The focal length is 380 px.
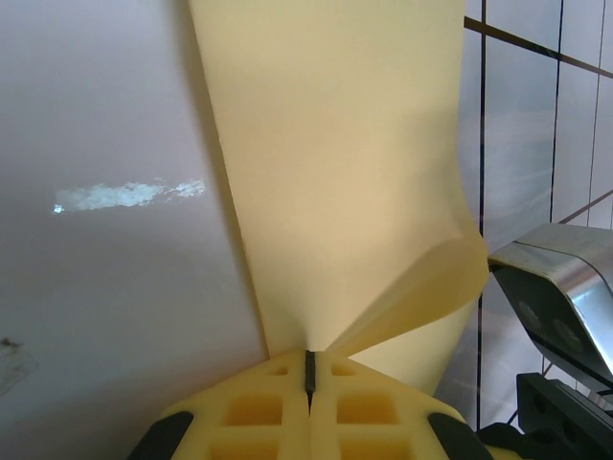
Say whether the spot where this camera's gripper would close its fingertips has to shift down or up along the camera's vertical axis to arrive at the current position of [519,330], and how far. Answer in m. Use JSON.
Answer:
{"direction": "down", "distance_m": 0.021}

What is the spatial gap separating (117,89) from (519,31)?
0.181 metres

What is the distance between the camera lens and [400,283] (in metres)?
0.121

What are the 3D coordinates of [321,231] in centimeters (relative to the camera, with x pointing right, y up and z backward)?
(0.4, 0.0, -9.5)

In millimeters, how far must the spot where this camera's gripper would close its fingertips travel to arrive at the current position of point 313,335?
8

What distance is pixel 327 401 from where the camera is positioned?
0.068 m

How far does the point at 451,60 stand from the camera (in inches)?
5.19

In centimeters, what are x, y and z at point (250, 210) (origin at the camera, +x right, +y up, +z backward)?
(-1.2, 0.5, -8.1)

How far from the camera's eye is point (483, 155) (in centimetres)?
15.6

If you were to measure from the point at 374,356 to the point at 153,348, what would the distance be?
0.068 meters

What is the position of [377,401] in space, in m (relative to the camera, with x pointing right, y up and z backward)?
(0.014, -0.032, -0.071)

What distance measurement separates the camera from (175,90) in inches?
2.68

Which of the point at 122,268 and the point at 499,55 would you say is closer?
the point at 122,268

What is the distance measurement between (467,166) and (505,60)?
0.183 ft

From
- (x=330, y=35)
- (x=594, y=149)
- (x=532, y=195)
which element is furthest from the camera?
(x=594, y=149)

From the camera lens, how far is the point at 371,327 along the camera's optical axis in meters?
0.113

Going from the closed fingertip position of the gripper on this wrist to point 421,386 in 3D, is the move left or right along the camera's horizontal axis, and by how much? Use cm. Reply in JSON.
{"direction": "right", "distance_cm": 4.2}

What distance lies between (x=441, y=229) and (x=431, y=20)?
69mm

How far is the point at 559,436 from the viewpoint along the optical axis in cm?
12.5

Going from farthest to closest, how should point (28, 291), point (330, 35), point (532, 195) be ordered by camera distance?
point (532, 195) > point (330, 35) > point (28, 291)

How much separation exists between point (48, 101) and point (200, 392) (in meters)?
0.055

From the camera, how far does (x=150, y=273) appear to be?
68mm

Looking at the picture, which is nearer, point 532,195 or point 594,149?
point 532,195

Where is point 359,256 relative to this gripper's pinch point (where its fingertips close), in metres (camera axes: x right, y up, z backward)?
(0.014, 0.027, -0.012)

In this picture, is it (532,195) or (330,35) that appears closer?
(330,35)

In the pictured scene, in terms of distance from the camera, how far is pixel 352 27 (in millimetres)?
97

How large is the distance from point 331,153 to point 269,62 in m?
0.027
